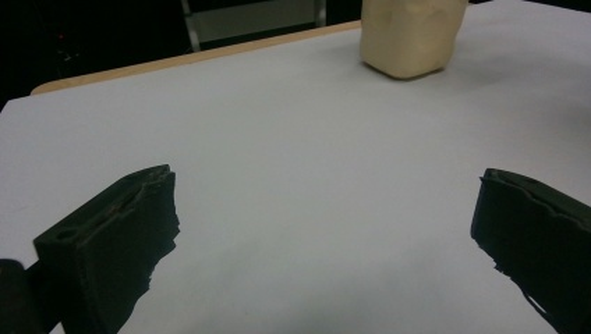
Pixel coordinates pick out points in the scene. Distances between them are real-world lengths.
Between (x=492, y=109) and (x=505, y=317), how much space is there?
20.2 cm

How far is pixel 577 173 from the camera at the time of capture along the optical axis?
0.207 meters

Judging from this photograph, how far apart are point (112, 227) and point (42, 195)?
0.213 meters

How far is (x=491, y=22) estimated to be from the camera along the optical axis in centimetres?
45.9

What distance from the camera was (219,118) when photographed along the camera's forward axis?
284mm

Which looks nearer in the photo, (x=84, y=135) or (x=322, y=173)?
(x=322, y=173)

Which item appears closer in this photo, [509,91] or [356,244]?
[356,244]

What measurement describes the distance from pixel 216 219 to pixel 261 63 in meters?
0.253

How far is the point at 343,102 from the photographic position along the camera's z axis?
0.973ft

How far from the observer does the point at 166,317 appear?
14.6cm

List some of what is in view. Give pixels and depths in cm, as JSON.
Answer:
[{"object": "cup", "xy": [411, 35], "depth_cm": 28.9}]

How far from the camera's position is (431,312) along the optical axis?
14.2cm

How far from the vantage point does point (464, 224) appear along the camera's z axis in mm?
179

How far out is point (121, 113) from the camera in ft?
0.990

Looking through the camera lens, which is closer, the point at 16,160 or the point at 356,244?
the point at 356,244

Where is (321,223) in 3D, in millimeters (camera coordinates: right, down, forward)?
(16, 34, 185)

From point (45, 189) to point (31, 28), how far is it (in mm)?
1180

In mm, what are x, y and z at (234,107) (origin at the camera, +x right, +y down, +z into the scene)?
(-60, -59, 299)
